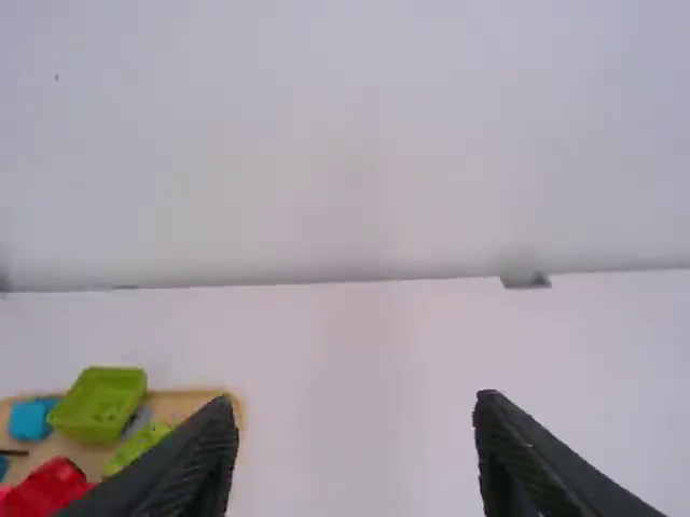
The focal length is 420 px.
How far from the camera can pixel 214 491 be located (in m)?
0.08

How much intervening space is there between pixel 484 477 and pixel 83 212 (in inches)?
24.44

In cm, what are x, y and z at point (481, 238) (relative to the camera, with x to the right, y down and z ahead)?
(18.1, -3.4, 60.0)

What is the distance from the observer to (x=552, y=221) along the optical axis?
586 mm

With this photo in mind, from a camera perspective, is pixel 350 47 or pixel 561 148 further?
pixel 561 148

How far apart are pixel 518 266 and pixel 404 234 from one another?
0.18 metres

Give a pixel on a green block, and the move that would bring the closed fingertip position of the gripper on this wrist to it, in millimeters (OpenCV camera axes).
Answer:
[100, 405], offset (-242, 102, 303)

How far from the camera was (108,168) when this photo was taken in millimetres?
525

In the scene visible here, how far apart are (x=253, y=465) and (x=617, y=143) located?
557mm

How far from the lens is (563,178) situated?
550 millimetres

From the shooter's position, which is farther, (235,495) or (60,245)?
(60,245)

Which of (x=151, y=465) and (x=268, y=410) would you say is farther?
(x=268, y=410)

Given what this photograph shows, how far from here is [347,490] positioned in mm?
360

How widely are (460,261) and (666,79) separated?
32.3 cm

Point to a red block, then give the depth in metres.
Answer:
[46,487], 0.339 metres

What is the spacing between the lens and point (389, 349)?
1.624 feet

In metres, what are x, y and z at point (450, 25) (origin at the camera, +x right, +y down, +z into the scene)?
(0.103, -0.255, 0.449)

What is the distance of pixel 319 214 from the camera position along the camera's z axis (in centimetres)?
57.2

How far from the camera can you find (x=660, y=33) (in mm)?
454
